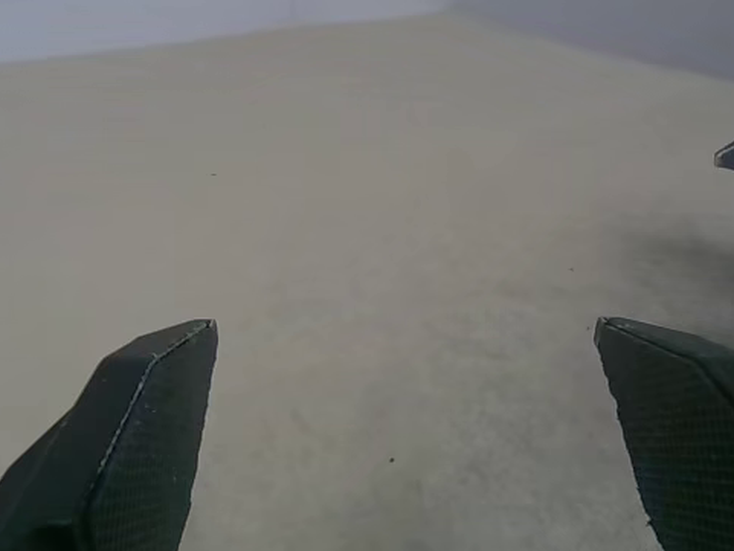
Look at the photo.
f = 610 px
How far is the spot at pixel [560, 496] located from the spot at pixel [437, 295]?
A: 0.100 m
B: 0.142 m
A
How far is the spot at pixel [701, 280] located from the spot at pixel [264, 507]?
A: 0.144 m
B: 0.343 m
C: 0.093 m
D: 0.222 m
D
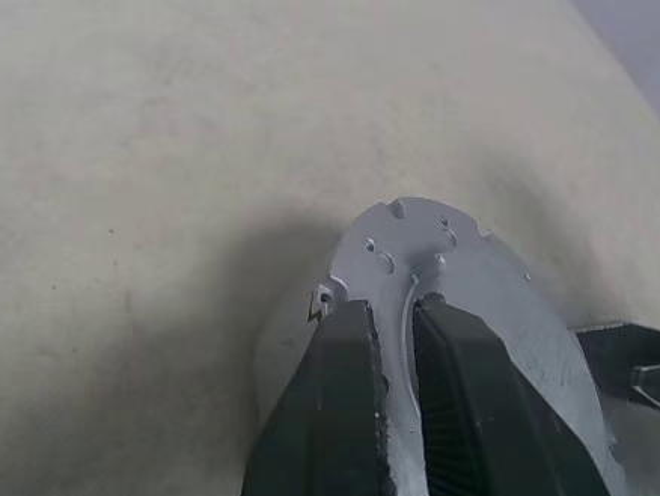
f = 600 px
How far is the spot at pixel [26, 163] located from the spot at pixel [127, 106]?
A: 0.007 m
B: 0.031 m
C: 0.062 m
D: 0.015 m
B
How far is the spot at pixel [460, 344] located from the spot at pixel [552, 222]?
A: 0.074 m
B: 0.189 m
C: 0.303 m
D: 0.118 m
B
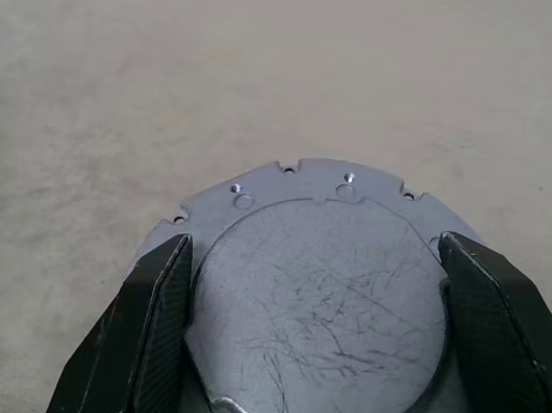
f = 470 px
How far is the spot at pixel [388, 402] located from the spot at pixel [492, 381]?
0.018 m
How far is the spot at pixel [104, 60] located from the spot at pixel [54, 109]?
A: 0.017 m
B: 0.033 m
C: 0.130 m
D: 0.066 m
B
